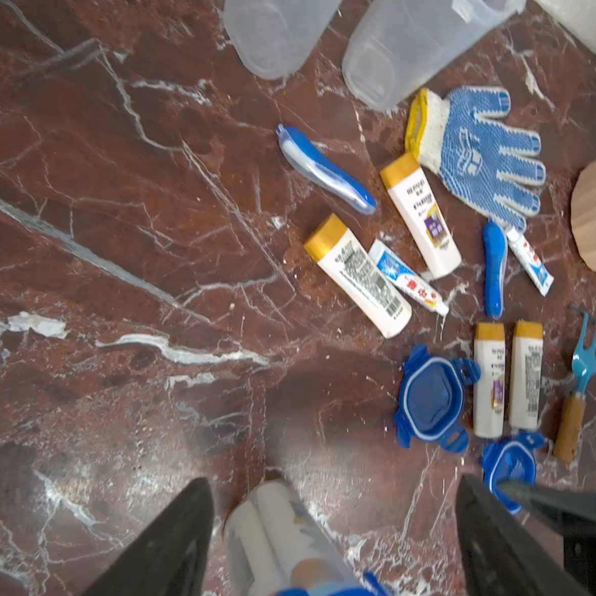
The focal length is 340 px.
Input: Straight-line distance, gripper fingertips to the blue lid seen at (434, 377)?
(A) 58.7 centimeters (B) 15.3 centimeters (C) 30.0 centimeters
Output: (C)
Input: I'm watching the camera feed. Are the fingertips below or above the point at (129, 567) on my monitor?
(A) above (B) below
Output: (A)
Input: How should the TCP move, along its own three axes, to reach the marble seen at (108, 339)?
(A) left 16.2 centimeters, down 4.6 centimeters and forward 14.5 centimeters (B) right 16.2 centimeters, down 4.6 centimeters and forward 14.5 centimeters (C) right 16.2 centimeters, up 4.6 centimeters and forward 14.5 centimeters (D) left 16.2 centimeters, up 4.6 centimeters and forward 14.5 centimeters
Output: (A)
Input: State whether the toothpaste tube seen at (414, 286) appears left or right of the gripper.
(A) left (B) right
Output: (B)
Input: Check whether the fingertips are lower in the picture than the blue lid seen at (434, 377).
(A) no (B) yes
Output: (B)
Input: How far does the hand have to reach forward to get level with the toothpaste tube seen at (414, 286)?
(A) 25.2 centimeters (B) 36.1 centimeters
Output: (A)
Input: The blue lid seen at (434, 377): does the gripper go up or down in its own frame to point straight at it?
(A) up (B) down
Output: (B)
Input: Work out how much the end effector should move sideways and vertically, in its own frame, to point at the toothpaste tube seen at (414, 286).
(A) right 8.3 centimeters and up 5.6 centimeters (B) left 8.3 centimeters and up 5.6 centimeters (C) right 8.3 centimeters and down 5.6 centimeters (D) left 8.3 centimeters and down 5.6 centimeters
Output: (C)
